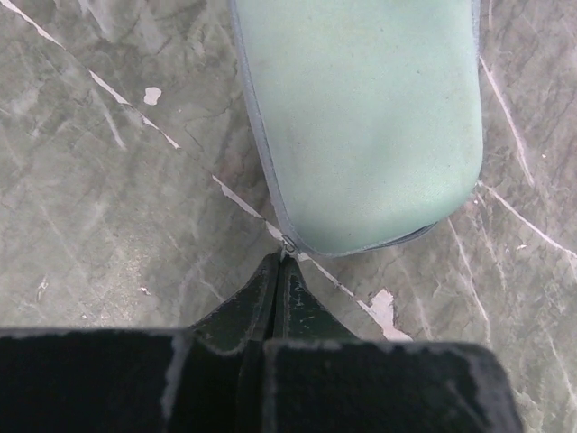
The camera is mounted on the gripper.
how much farther is the spot at column 82, row 151 compared to the spot at column 388, row 66
(1) 0.01 metres (2) 0.07 metres (3) 0.15 metres (4) 0.03 metres
(4)
depth from camera for the spot at column 385, row 322
(1) 1.10 metres (2) 0.31 metres (3) 0.58 metres (4) 0.17 metres
(4)
distance camera the spot at column 77, row 216
(1) 0.25 metres (2) 0.14 metres
(2)
What's the camera's distance to the spot at column 150, row 41?
(1) 0.28 metres (2) 0.15 metres (3) 0.53 metres
(2)
delta depth the spot at column 542, row 104 vs the spot at column 2, row 375?
(1) 0.15 metres (2) 0.24 metres
(1)
What is the distance between the spot at column 388, row 66 and the spot at column 385, row 322, measured point to point?
(1) 0.23 metres (2) 0.11 metres
(2)
